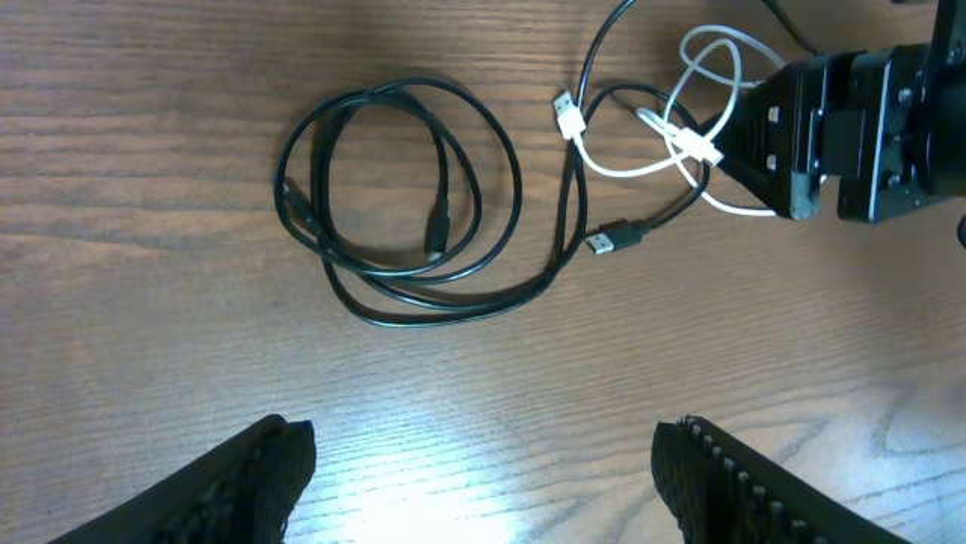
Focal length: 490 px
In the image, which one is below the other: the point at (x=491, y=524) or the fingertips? the point at (x=491, y=524)
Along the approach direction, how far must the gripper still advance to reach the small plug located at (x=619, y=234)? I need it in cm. 21.2 centimeters
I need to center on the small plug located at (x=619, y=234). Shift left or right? right
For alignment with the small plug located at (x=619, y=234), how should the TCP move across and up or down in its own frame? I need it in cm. right 8.2 centimeters and down 4.0 centimeters
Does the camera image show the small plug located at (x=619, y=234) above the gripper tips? yes
